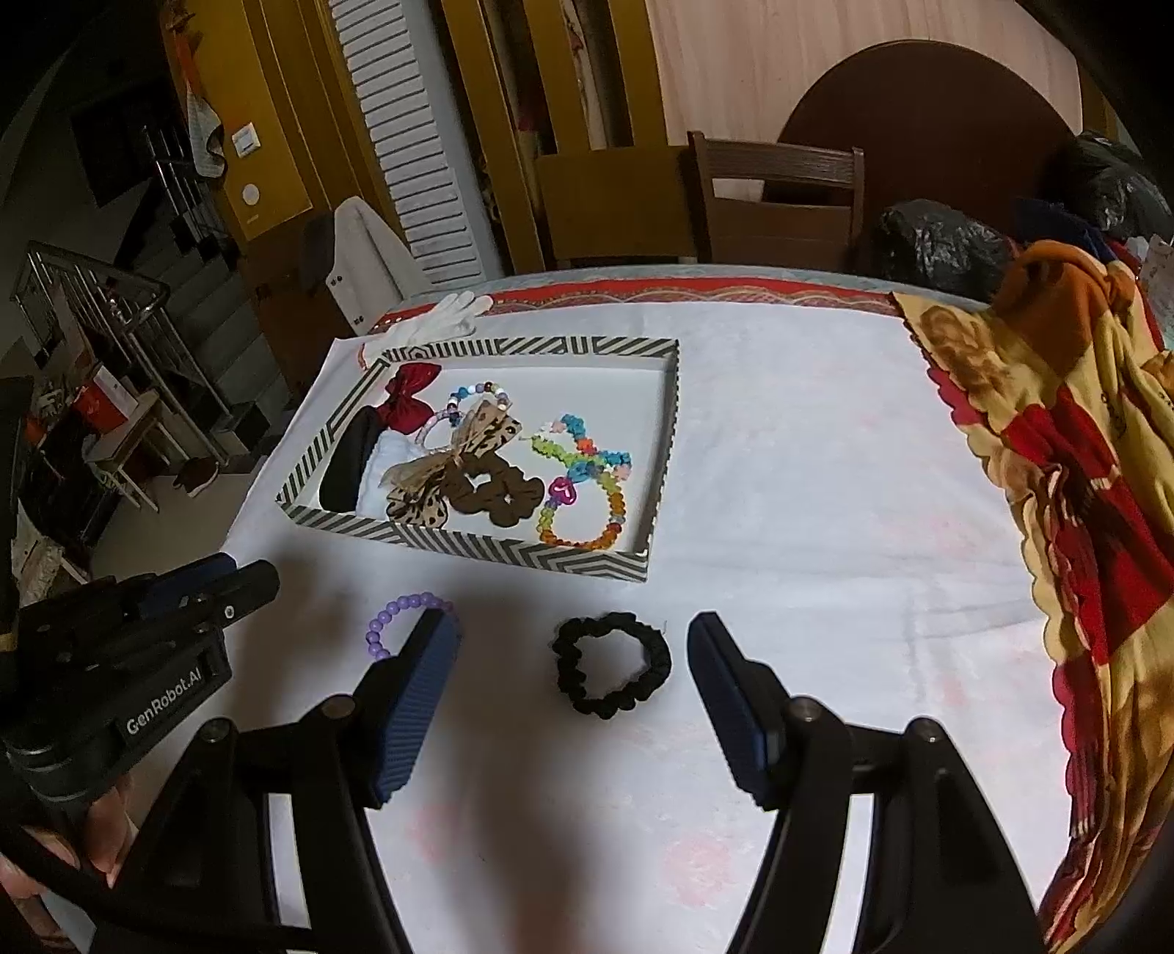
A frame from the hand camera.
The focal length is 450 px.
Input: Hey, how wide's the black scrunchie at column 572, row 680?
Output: 0.065m
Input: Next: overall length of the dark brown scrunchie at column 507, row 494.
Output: 0.076m
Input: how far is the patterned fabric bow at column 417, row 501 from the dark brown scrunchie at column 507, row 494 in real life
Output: 0.067m
